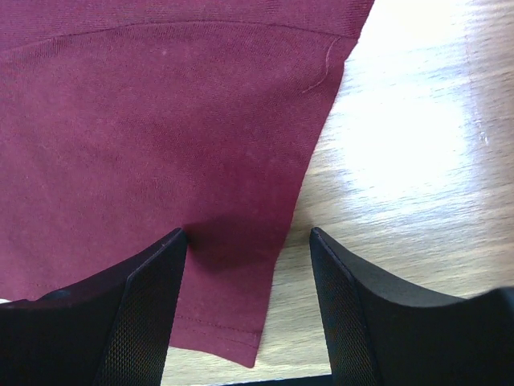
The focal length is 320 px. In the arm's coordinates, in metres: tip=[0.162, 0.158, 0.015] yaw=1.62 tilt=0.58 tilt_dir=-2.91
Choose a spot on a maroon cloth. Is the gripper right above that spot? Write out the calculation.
Maroon cloth: at (157, 116)
Spot straight below the gripper: (247, 232)
Offset right in the picture ≈ -0.038 m
Offset up in the picture ≈ 0.055 m
Picture right, in the arm's axes = (cos(yaw), sin(yaw)) = (cos(1.62), sin(1.62)) = (-0.049, 0.999)
Picture up, in the arm's axes = (-sin(yaw), cos(yaw)) = (-0.999, -0.049)
Move = offset right × picture right + offset up × picture up = -0.038 × (-0.049, 0.999) + 0.055 × (-0.999, -0.049) = (-0.053, -0.041) m
Goal = tip + move = (0.162, 0.158) + (-0.053, -0.041) = (0.109, 0.117) m
Length of the move = √((-0.053)² + (-0.041)²) = 0.067 m
Lined up (within 0.02 m)? 0.067 ≥ 0.02, so no
